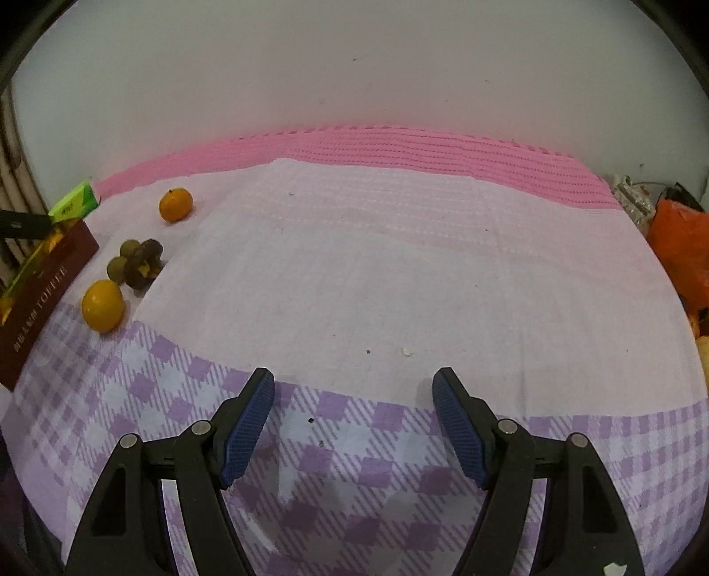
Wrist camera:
The distance from the surface at <229, 511> to the surface at <259, 383> is 6 cm.
Of the surface at <424, 311> and the surface at <229, 511>, the one nearer the lens is the surface at <229, 511>.
The real-world distance between the surface at <424, 311> and the surface at <211, 161> is approximately 39 cm.
